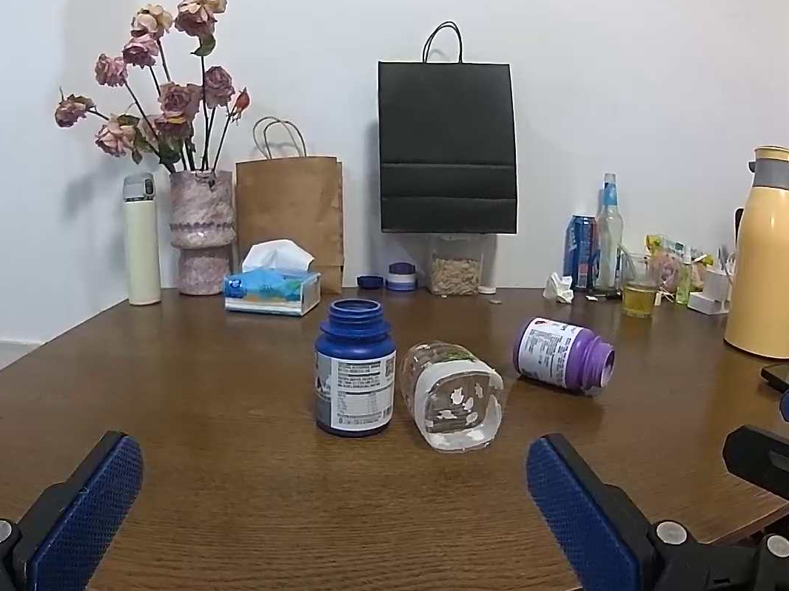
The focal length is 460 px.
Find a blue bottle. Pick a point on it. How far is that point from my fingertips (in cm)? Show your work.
Where the fingertips would meet: pixel (331, 420), depth ≈ 13.1 cm
Blue bottle: pixel (354, 371), depth ≈ 32.5 cm
Ahead = object depth − fingertip depth = 32.5 − 13.1 = 19.4 cm
Right of the fingertips ≈ 1.6 cm
Down from the fingertips ≈ 1.6 cm
Total distance = √(ahead² + right² + down²) = √(19.4² + 1.6² + 1.6²) = 19.5 cm
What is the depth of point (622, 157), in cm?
86.0
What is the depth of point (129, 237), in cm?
74.3
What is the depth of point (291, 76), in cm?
84.8
